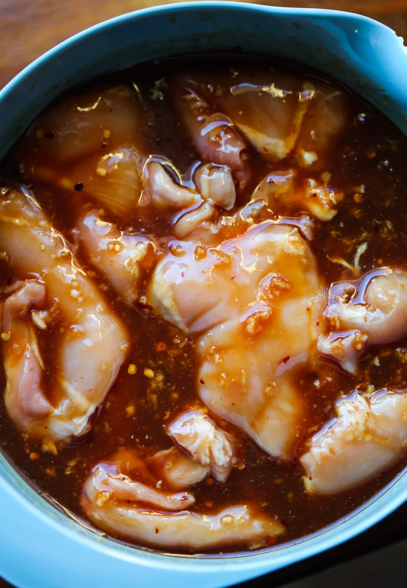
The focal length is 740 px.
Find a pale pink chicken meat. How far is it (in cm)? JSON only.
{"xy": [247, 325], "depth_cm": 38.2}
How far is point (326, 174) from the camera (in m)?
0.400
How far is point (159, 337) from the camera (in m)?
0.398
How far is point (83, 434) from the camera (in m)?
0.392
